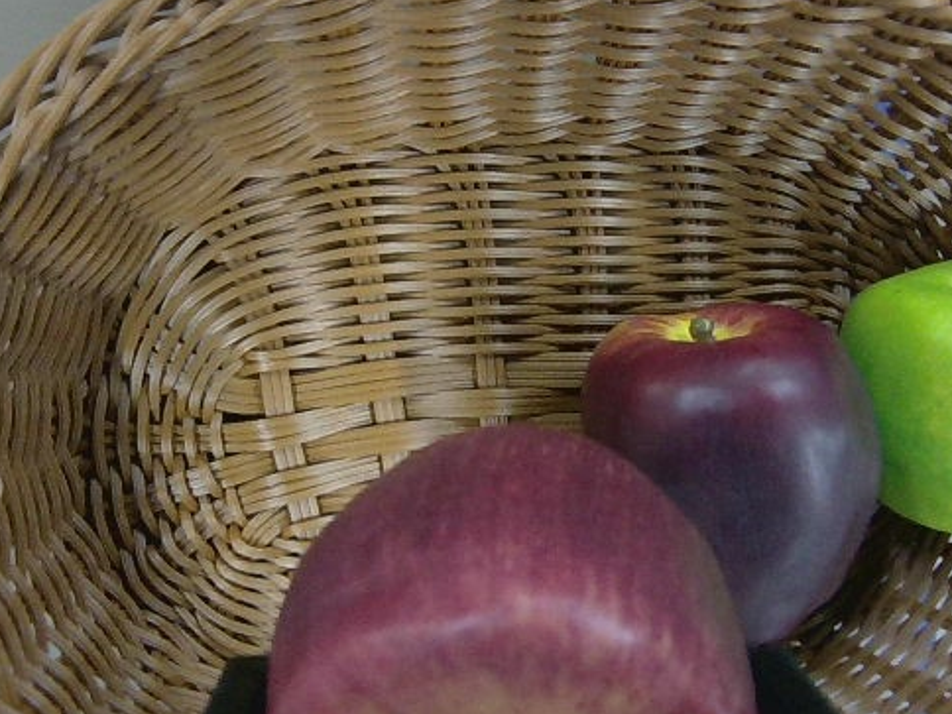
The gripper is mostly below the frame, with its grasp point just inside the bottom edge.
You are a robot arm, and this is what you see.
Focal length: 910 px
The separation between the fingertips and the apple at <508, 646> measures 2 inches.
